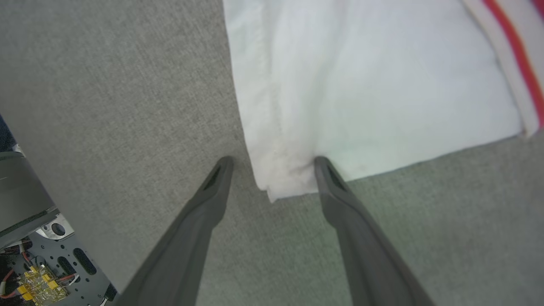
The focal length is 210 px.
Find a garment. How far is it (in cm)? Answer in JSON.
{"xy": [371, 85], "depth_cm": 8.6}
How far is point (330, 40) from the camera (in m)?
0.083
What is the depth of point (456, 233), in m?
0.102
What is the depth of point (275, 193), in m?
0.102
